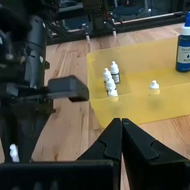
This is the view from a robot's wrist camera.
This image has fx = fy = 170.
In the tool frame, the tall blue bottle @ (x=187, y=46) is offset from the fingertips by 15.7cm right, 2.6cm up and 26.5cm forward.
